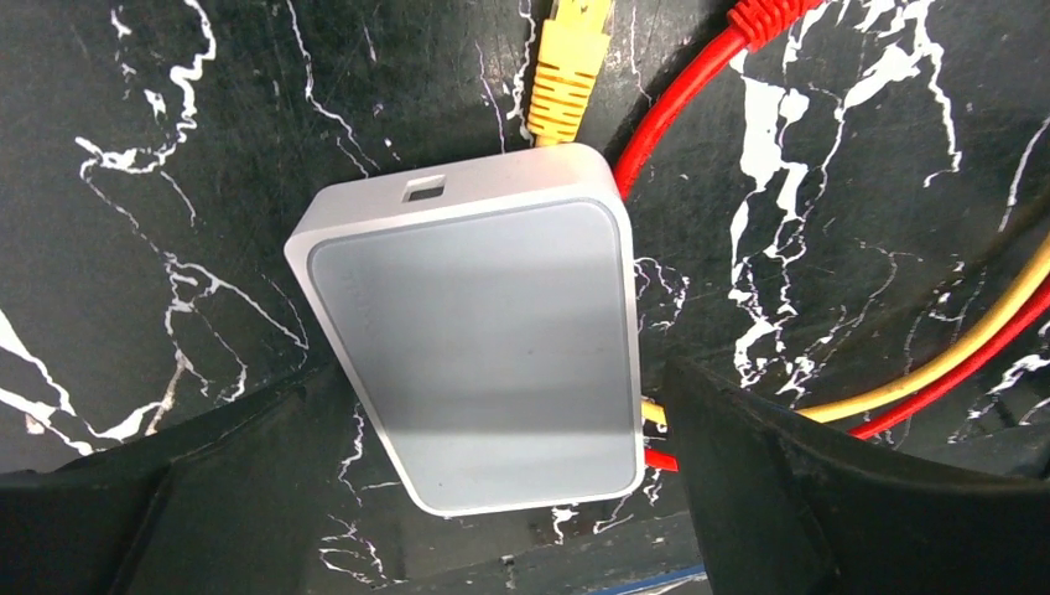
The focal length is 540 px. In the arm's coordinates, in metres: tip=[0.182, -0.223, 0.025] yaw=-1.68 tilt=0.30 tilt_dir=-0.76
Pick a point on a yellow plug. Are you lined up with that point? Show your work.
Yellow plug: pixel (573, 40)
Going straight down, the gripper lands at: (506, 366)
Offset right in the picture ≈ 0.014 m
Offset up in the picture ≈ 0.082 m
Picture right, in the arm's axes = (cos(yaw), sin(yaw)) = (cos(-1.68), sin(-1.68)) = (-0.109, -0.994)
Picture up, in the arm's axes = (-sin(yaw), cos(yaw)) = (0.994, -0.109)
Move = offset right × picture right + offset up × picture up = 0.014 × (-0.109, -0.994) + 0.082 × (0.994, -0.109) = (0.080, -0.023) m
Target = tip + move = (0.182, -0.223) + (0.080, -0.023) = (0.262, -0.246) m
Distance to move = √(0.080² + (-0.023)²) = 0.083 m
Lined up (within 0.02 m)? 0.083 ≥ 0.02, so no
